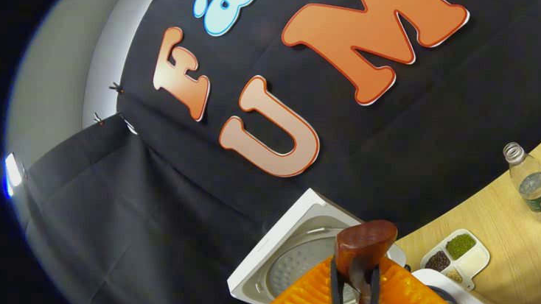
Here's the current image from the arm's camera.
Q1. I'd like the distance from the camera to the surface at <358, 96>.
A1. around 515 mm

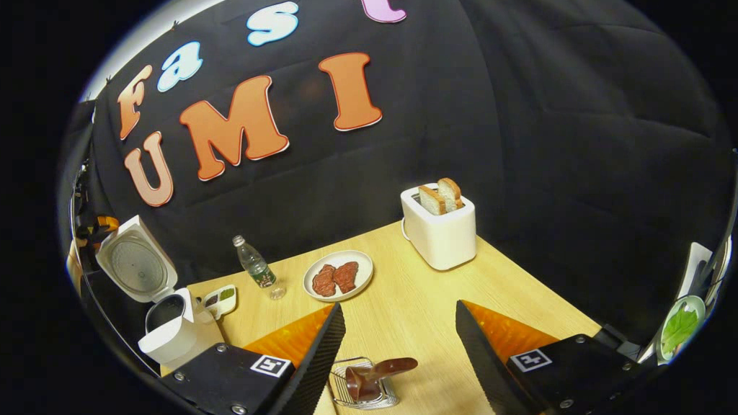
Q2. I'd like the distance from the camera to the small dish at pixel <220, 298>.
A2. around 609 mm

